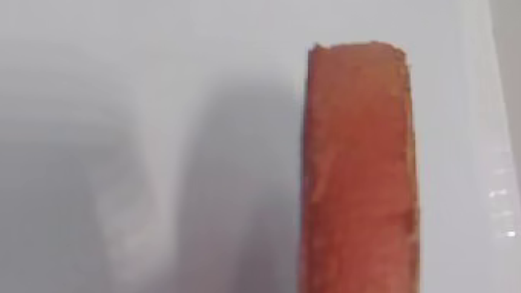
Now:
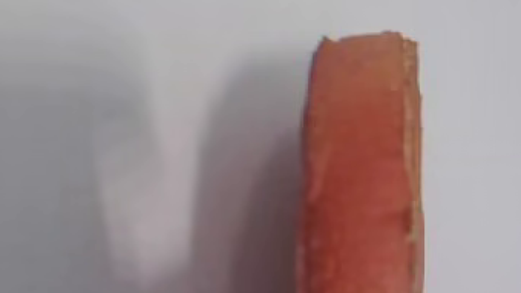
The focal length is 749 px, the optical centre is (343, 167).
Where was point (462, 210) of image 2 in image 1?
hidden
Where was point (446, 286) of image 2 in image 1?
hidden
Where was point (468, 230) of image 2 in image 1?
hidden
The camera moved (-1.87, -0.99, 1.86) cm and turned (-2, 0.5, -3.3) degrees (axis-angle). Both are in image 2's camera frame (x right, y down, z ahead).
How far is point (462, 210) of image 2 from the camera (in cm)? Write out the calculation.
In image 1: hidden, so can't triangulate
Estimated depth: about 20.2 cm
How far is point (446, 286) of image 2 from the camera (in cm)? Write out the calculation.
In image 1: hidden, so can't triangulate
Estimated depth: about 19.9 cm
